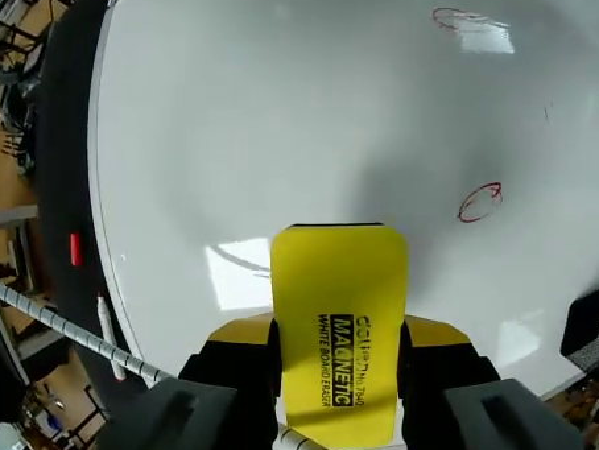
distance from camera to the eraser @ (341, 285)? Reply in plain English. Around 3.5 inches.
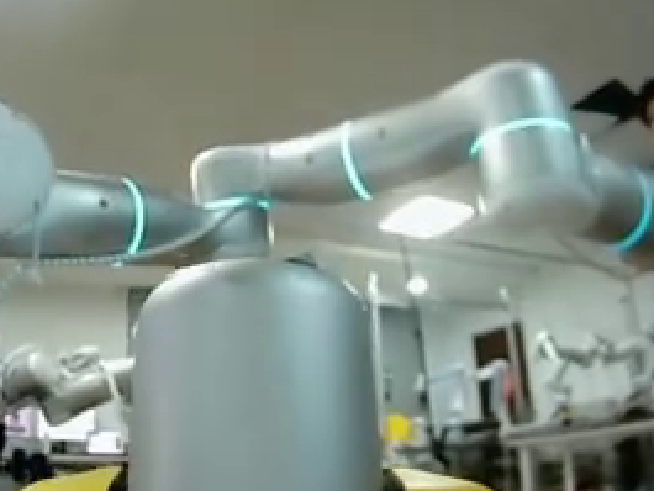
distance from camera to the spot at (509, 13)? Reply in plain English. Around 88.4 inches.
